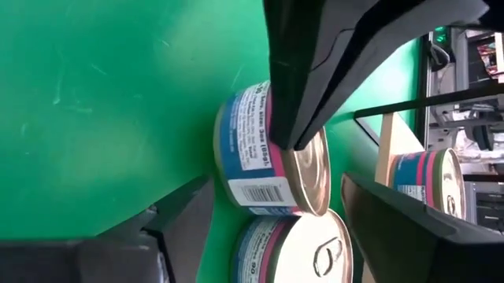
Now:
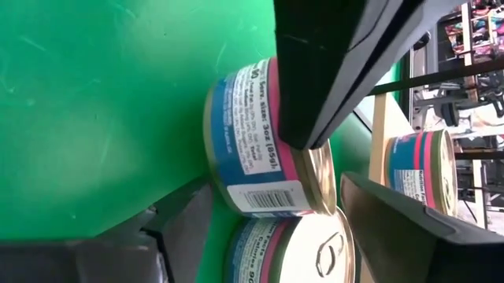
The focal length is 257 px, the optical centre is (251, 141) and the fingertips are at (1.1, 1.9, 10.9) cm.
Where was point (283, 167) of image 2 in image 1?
[273, 165]
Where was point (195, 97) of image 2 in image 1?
[213, 110]
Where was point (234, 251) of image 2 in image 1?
[240, 246]
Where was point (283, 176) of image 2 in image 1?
[273, 172]
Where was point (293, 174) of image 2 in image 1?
[281, 171]
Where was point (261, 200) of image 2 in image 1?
[255, 194]
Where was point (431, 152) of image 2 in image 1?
[433, 169]
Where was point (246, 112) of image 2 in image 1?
[247, 119]
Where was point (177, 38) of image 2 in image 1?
[201, 62]
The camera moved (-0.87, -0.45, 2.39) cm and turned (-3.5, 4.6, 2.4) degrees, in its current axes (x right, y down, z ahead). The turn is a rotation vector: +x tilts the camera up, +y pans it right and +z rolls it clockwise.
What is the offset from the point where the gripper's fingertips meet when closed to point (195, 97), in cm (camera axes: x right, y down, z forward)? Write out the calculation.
Match in image 1: (213, 110)
Lens distortion: small
With the camera's turn undone = (213, 110) rotated by (3.5, -4.6, -2.4) degrees = (190, 95)
Disparity in x = 190 - 195 = -5 px, too small to triangulate
Estimated depth ≈ 14.6 cm
Right of the camera = (x - centre x) · depth / focal length = (195 - 251) · 14.6 / 257 = -3.2 cm
Down from the camera = (y - centre y) · depth / focal length = (97 - 141) · 14.6 / 257 = -2.5 cm
From the fingertips = (right, down, depth) - fingertips = (-3.2, -2.5, 14.6) - (1.1, 1.9, 10.9) = (-4.3, -4.4, 3.7) cm
If I closed now, would that point be between the fingertips? no
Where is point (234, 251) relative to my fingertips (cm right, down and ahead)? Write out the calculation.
Match in image 1: (240, 246)
Lens distortion: small
With the camera's turn undone = (240, 246) rotated by (3.5, -4.6, -2.4) degrees = (224, 229)
Disparity in y = 229 - 251 = -22 px
Pixels from centre = 229 - 141 = 88 px
Depth = (focal length · move down - pixels from centre · move ahead) / disparity = (257 · (-0.45) - 88 · 2.39) / (-22) = (-115.65 - 210.32) / (-22) = -325.97 / (-22) = 14.8 cm
Right of the camera = (x - centre x) · depth / focal length = (234 - 251) · 14.8 / 257 = -1.0 cm
Down from the camera = (y - centre y) · depth / focal length = (251 - 141) · 14.8 / 257 = 6.3 cm
From the fingertips = (right, down, depth) - fingertips = (-1.0, 6.3, 14.8) - (1.1, 1.9, 10.9) = (-2.1, 4.4, 3.9) cm
If I closed now, would that point be between the fingertips? no
